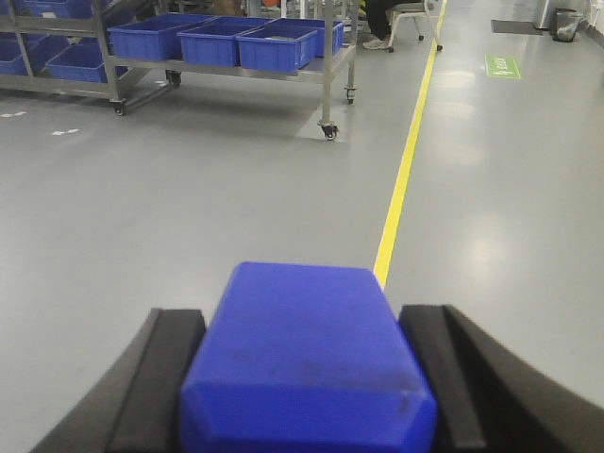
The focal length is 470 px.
- which one closer to camera, the spot at pixel 43,149 or the spot at pixel 425,310? Use a full sentence.
- Looking at the spot at pixel 43,149 and the spot at pixel 425,310, the camera sits closer to the spot at pixel 425,310.
- which one closer to camera, the spot at pixel 390,387 or the spot at pixel 399,320? Use a full sentence.
- Looking at the spot at pixel 390,387 and the spot at pixel 399,320, the camera sits closer to the spot at pixel 390,387.
- which one closer to camera, the spot at pixel 536,231 or the spot at pixel 537,162? Use a full sentence.
- Looking at the spot at pixel 536,231 and the spot at pixel 537,162, the camera sits closer to the spot at pixel 536,231.
- Estimate the distance between the camera and the spot at pixel 395,377. Use a full sentence.
- The distance from the camera to the spot at pixel 395,377 is 8.1 cm.
- need distance the spot at pixel 425,310 to the spot at pixel 536,231
Use a full sentence.
- The distance from the spot at pixel 425,310 to the spot at pixel 536,231 is 203.1 cm.
